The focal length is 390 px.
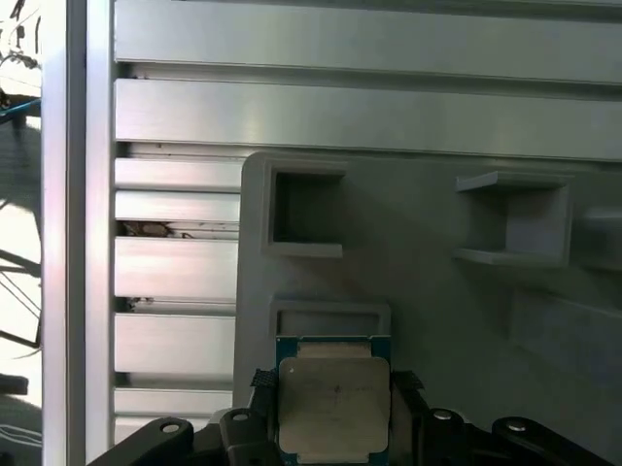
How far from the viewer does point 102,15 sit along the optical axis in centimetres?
18.8

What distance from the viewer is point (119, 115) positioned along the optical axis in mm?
191

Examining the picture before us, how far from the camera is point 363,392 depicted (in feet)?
0.46

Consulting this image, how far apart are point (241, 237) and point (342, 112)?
0.266 ft

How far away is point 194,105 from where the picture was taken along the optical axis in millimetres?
192

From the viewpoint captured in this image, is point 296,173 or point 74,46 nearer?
point 296,173

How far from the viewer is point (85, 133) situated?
0.19 meters

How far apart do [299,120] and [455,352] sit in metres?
0.14

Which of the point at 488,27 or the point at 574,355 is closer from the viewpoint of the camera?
the point at 574,355

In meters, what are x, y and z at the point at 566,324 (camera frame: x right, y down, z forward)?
(0.107, 0.036, 0.159)

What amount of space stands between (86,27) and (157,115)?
55 millimetres

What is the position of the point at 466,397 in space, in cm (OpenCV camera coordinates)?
(8.1, 8.3, 19.8)

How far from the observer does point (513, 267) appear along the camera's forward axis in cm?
19.5

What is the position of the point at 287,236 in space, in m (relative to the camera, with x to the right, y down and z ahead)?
(-0.012, -0.001, 0.189)

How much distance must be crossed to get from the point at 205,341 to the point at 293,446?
0.260 feet

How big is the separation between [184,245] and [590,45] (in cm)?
23.3

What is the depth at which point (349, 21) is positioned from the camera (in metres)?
0.19

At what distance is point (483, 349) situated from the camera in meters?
0.20

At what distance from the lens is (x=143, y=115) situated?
0.19 m

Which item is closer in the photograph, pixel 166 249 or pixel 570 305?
pixel 570 305

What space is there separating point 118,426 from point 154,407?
2.1cm
